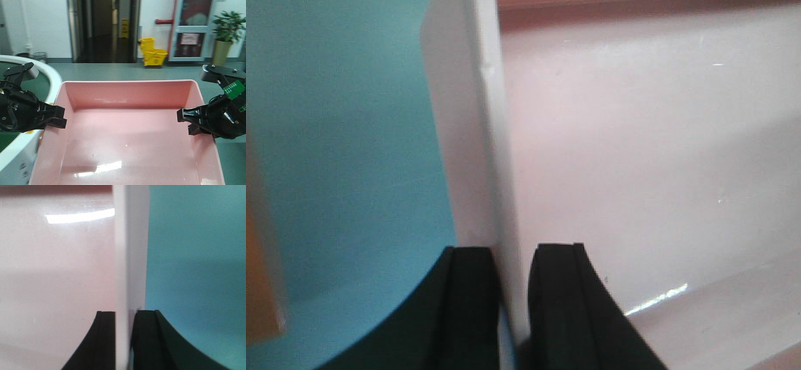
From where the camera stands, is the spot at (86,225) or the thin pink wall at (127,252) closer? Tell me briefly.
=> The thin pink wall at (127,252), by the look of it.
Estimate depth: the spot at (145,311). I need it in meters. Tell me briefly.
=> It's about 0.107 m away.
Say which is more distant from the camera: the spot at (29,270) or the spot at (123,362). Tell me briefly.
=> The spot at (29,270) is the farther one.
